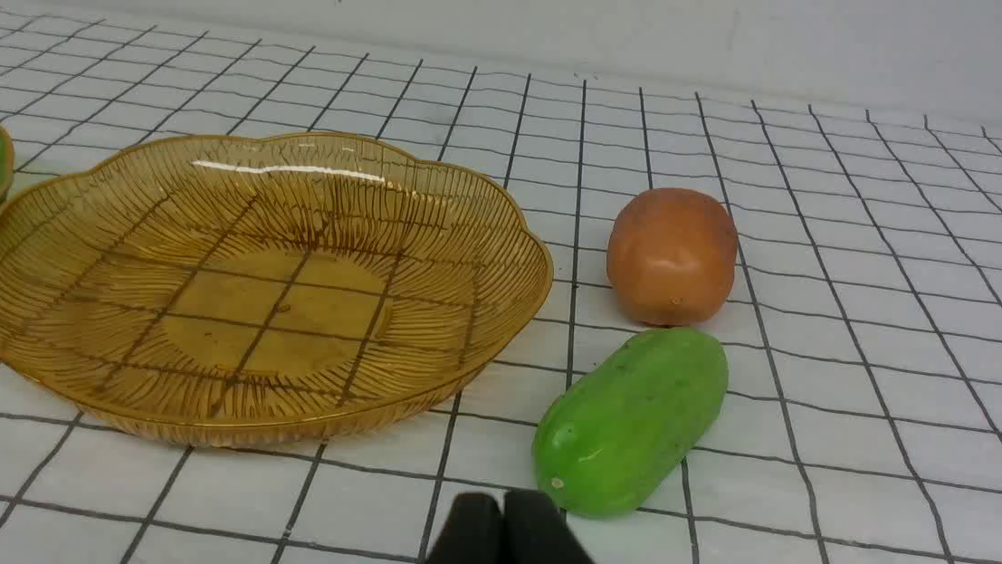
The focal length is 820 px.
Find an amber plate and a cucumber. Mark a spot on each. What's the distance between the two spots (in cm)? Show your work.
Amber plate: at (254, 292), depth ≈ 40.7 cm
Cucumber: at (633, 415), depth ≈ 29.4 cm
Gap in the image plane ≈ 17.3 cm
Depth gap = 40.7 − 29.4 = 11.3 cm
Distance = √(gap in the image plane² + depth gap²) = √(17.3² + 11.3²) = 20.7 cm
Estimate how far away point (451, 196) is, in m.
0.44
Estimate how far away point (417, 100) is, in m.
0.64
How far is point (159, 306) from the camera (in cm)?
39.0
